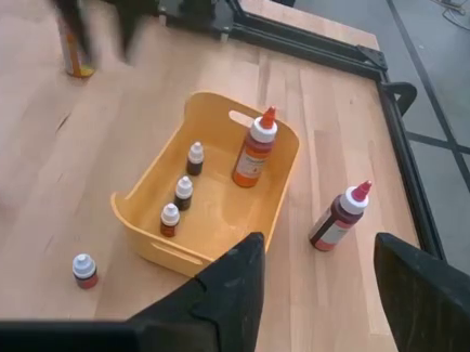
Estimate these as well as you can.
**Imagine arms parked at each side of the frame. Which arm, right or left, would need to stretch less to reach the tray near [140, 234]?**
left

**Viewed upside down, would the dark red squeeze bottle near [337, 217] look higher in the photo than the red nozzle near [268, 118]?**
yes

